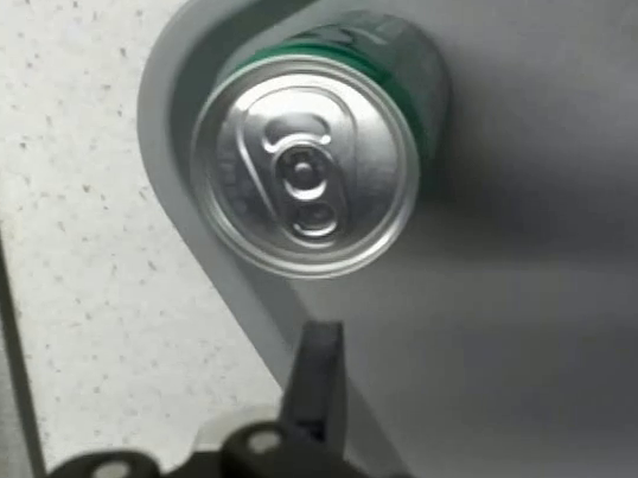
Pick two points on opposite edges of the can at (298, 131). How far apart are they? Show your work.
True span ≈ 5.2 cm
Edge pixels: (209, 97), (421, 178)
Span in the image = √((421 − 209)² + (178 − 97)²) = 227 px
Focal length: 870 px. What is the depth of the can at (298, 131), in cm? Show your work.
Distance = focal length × true span / span in the image = 870 × 5.2 / 227 = 19.9 cm
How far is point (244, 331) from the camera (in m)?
0.318
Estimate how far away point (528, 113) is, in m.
0.296
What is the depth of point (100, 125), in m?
0.313
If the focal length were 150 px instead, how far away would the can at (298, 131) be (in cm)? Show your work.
Distance = focal length × true span / span in the image = 150 × 5.2 / 227 = 3.4 cm
